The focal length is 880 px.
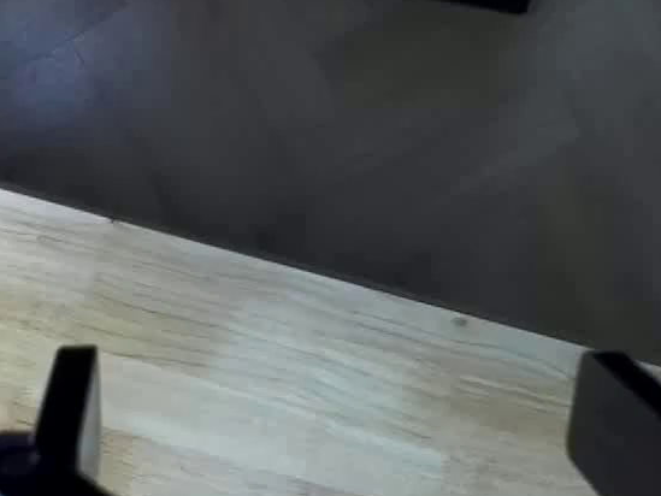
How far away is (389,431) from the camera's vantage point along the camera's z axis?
59.4 centimetres

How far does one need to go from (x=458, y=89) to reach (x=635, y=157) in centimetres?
26.0

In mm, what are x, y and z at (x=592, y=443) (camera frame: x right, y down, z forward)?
(44, 34, 162)

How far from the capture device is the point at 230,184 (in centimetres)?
125.5

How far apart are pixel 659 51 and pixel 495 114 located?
226 mm

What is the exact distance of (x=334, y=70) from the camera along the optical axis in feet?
4.09

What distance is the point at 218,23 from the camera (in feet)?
4.01

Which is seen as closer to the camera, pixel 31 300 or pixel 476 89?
pixel 31 300

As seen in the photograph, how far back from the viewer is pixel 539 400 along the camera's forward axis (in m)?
0.60

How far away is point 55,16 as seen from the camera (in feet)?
3.92

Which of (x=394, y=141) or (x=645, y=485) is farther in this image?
(x=394, y=141)

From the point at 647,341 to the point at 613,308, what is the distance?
0.07 m

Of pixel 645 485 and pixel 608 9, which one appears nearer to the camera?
pixel 645 485

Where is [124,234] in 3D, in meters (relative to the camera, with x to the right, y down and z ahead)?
(-0.131, -0.009, 0.552)

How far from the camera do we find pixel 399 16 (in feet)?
4.09

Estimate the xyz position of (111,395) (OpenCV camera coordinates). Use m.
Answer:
(-0.145, 0.098, 0.569)

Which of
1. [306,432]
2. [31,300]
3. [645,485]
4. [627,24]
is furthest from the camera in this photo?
[627,24]

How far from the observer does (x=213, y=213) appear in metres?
1.26

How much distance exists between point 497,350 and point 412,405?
6.4 centimetres

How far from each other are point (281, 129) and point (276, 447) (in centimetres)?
72.9

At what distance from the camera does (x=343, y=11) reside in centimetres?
123.7

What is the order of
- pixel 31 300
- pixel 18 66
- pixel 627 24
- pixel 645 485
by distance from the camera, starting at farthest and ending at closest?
pixel 627 24, pixel 18 66, pixel 31 300, pixel 645 485

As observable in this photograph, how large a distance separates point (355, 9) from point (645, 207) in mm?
488
